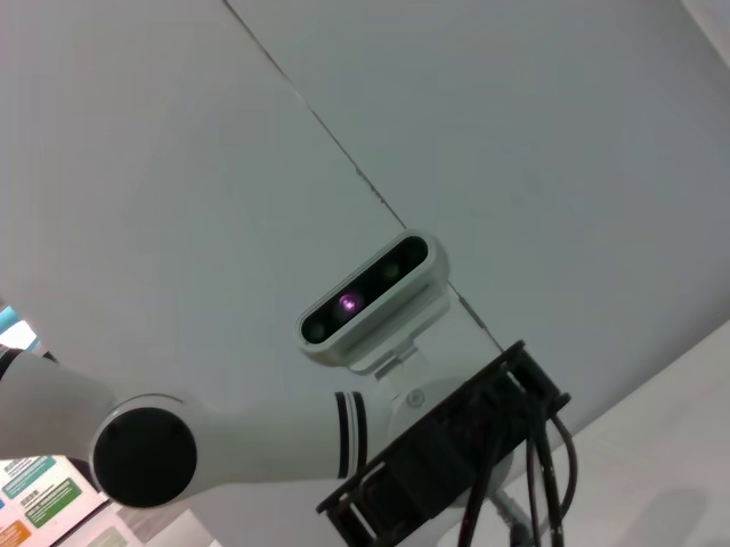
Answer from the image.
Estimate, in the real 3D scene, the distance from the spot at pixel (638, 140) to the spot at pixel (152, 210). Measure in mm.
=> About 509 millimetres
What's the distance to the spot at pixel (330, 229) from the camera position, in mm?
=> About 723 millimetres
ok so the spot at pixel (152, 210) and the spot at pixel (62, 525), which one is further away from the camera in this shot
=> The spot at pixel (62, 525)
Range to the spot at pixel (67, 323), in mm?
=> About 722 millimetres
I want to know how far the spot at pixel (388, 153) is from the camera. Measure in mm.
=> About 713 millimetres
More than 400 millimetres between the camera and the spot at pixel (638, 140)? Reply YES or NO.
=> YES
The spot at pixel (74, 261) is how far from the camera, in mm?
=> About 711 millimetres
